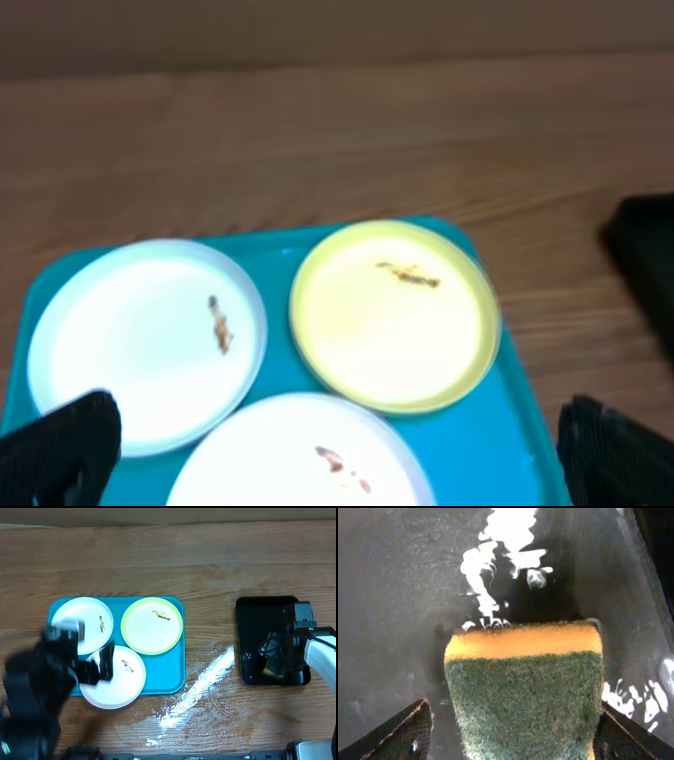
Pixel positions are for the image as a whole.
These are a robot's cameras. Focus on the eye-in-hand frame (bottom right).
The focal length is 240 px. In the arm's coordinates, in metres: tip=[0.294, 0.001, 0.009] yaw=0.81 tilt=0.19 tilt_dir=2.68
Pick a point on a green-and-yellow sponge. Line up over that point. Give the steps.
Green-and-yellow sponge: pixel (523, 685)
Where the gripper would land: (508, 713)
Offset right in the picture ≈ 0.005 m
Offset up in the picture ≈ 0.018 m
Picture right, in the arm's axes = (cos(yaw), sin(yaw)) = (cos(0.81), sin(0.81)) = (0.689, 0.724)
Picture up, in the arm's axes = (-sin(yaw), cos(yaw)) = (-0.724, 0.689)
Move = offset right * picture right + offset up * picture up = 0.005 * (0.689, 0.724) + 0.018 * (-0.724, 0.689) = (-0.010, 0.016) m
New position = tip + move = (0.294, 0.001) + (-0.010, 0.016) = (0.284, 0.017) m
Length of the move = sqrt((-0.010)^2 + 0.016^2) = 0.019 m
Lined up before moving (within 0.02 m)? 0.019 < 0.02, so yes
